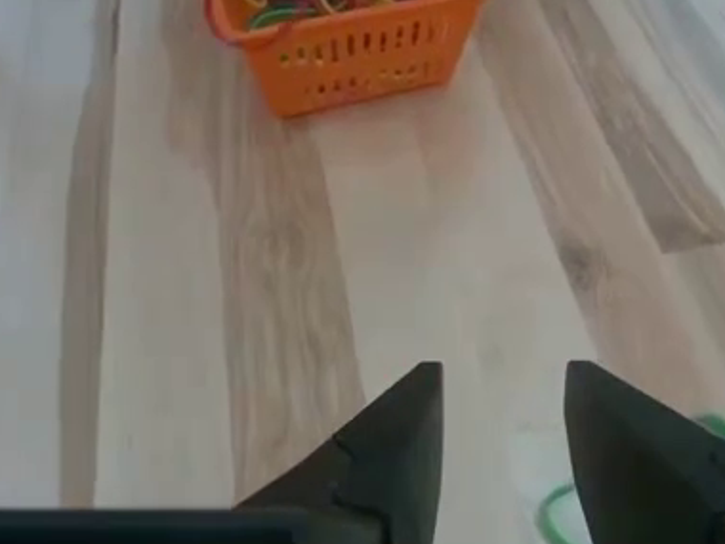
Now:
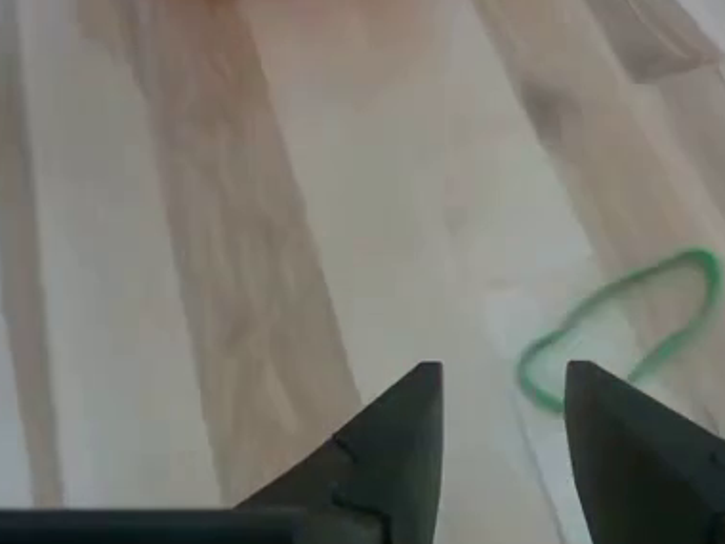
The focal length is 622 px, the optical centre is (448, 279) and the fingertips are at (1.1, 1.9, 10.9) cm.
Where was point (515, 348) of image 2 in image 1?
[539, 492]
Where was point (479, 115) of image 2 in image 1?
[520, 263]
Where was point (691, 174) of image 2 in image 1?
[710, 342]
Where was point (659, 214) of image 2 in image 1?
[678, 377]
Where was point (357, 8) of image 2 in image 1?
[419, 151]
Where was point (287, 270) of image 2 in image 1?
[331, 389]
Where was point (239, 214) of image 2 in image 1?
[292, 330]
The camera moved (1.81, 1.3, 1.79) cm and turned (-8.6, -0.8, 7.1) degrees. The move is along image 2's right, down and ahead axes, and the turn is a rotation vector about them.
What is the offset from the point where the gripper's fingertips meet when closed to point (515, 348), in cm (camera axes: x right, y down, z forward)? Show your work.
Same point in image 1: (539, 492)
Lens distortion: small
With the camera's turn undone = (539, 492) rotated by (8.6, 0.8, -7.1) degrees = (563, 380)
Disparity in x = 563 - 515 = 48 px
Pixels from centre = 563 - 448 = 115 px
Depth = (focal length · move right - pixels from centre · move ahead) / disparity = (622 · 1.81 - 115 · 1.79) / 48 = (1125.82 - 205.85) / 48 = 919.97 / 48 = 19.2 cm
Right of the camera = (x - centre x) · depth / focal length = (515 - 448) · 19.2 / 622 = 2.1 cm
Down from the camera = (y - centre y) · depth / focal length = (348 - 279) · 19.2 / 622 = 2.1 cm
Offset = (right, down, depth) - fingertips = (2.1, 2.1, 19.2) - (1.1, 1.9, 10.9) = (1.0, 0.2, 8.3) cm
If I closed now, would that point be between the fingertips? no
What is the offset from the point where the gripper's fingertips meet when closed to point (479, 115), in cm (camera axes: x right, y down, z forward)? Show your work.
Same point in image 1: (520, 263)
Lens distortion: small
With the camera's turn undone = (520, 263) rotated by (8.6, 0.8, -7.1) degrees = (522, 159)
Disparity in y = 159 - 115 = 44 px
Pixels from centre = 159 - 279 = -120 px
Depth = (focal length · move down - pixels from centre · move ahead) / disparity = (622 · 1.3 - (-120) · 1.79) / 44 = (808.6 - (-214.8)) / 44 = 1023.4 / 44 = 23.3 cm
Right of the camera = (x - centre x) · depth / focal length = (479 - 448) · 23.3 / 622 = 1.2 cm
Down from the camera = (y - centre y) · depth / focal length = (115 - 279) · 23.3 / 622 = -6.1 cm
Offset = (right, down, depth) - fingertips = (1.2, -6.1, 23.3) - (1.1, 1.9, 10.9) = (0.1, -8.0, 12.4) cm
If I closed now, would that point be between the fingertips? no
